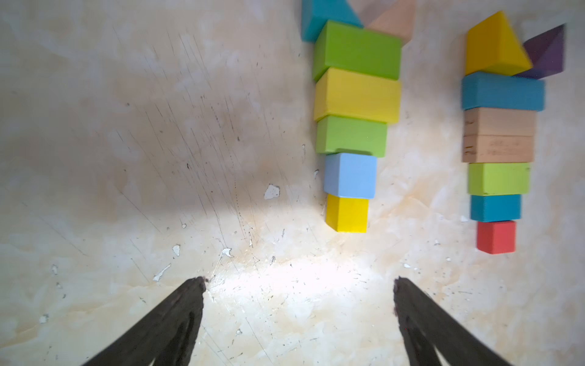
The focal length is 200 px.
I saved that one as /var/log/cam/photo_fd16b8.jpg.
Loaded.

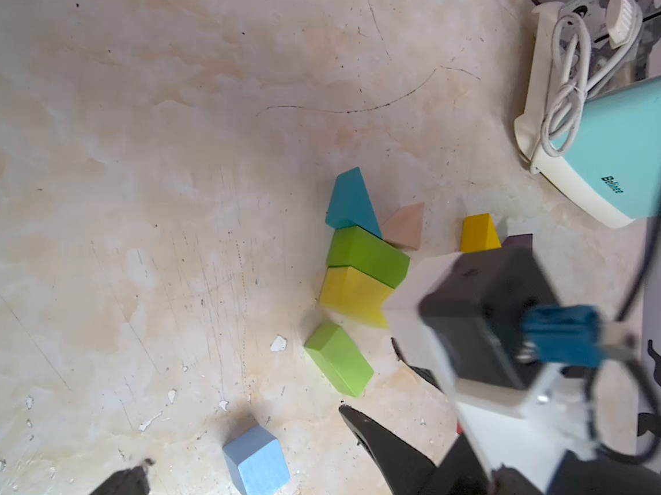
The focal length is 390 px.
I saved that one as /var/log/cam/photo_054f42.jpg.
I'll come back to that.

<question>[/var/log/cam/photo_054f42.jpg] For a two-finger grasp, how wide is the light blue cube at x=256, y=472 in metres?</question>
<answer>approx. 0.036 metres</answer>
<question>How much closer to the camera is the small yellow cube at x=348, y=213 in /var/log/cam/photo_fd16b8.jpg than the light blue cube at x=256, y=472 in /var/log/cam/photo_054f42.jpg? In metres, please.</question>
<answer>0.091 metres</answer>
